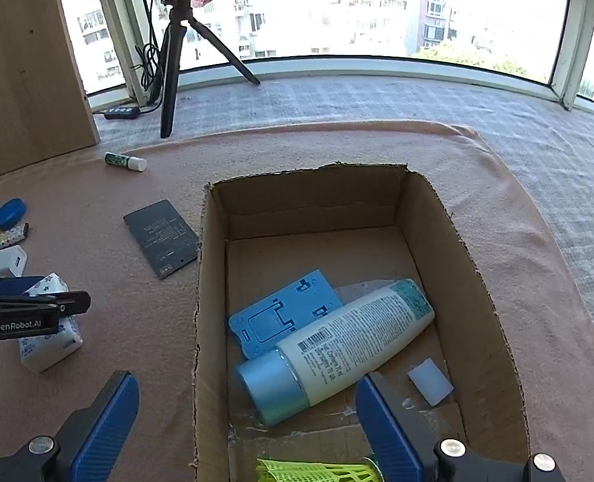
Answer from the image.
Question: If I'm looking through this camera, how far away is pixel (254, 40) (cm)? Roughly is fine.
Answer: ~53 centimeters.

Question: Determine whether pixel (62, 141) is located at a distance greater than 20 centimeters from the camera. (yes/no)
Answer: Yes.

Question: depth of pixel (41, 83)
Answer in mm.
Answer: ~358 millimeters.

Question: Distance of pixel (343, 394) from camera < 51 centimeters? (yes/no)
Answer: Yes.

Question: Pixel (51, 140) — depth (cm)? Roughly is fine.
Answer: ~41 centimeters.

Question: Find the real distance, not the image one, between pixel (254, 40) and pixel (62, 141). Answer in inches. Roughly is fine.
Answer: ~14 inches.

